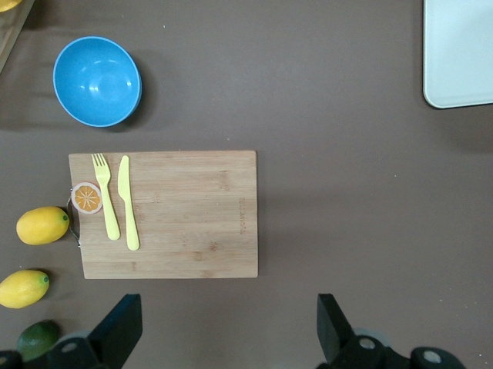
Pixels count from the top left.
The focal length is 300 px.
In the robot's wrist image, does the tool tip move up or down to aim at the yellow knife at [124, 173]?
That's a move up.

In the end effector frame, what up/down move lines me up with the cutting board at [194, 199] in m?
Moving 0.009 m up aligns it.

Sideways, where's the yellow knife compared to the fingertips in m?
It's 0.209 m left.

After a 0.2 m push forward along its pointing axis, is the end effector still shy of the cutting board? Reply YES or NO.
YES

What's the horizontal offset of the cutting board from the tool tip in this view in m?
0.087 m left, roughly.

